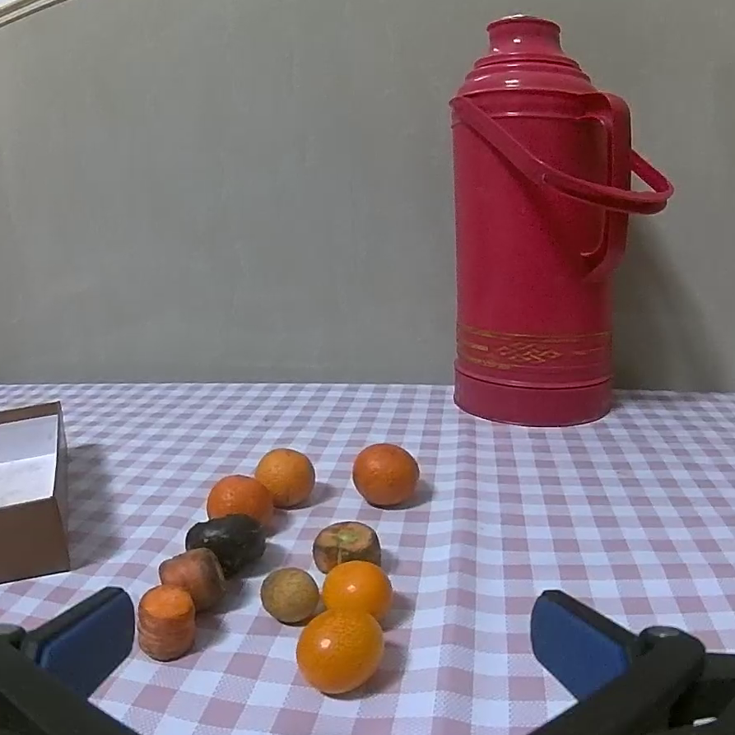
Since the round tangerine located at column 338, row 650 won't move, the tall red thermos flask located at column 544, row 152 must go to the left in the image to meet it.
In image terms, the vertical direction the round tangerine located at column 338, row 650 must move to reach the tall red thermos flask located at column 544, row 152 is up.
Pushing the tall red thermos flask located at column 544, row 152 to the round tangerine located at column 338, row 650 moves it, in depth from the camera, closer
